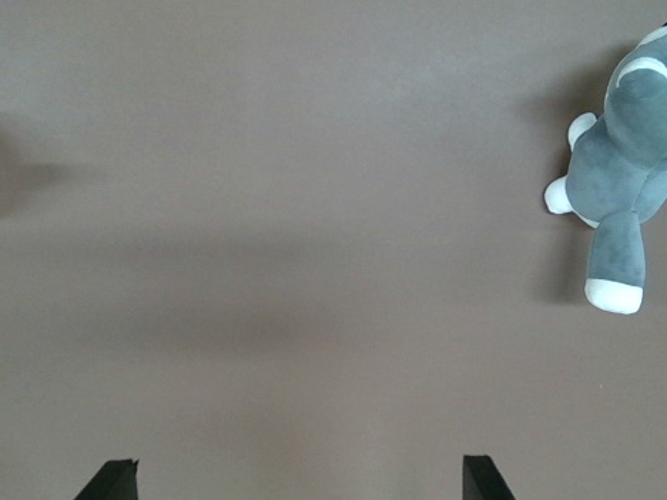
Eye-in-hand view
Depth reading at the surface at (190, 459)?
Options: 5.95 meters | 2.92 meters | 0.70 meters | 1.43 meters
0.70 meters
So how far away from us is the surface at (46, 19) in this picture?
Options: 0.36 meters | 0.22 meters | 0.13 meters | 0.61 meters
0.61 meters
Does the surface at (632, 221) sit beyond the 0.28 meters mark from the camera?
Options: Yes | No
Yes
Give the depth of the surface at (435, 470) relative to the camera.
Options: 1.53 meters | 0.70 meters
0.70 meters
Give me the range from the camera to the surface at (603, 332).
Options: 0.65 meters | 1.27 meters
0.65 meters
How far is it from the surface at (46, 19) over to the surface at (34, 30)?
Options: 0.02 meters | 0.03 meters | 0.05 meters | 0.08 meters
0.02 meters
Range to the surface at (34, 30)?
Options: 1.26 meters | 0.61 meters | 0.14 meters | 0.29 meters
0.61 meters
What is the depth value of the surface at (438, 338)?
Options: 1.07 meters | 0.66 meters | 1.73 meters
0.66 meters
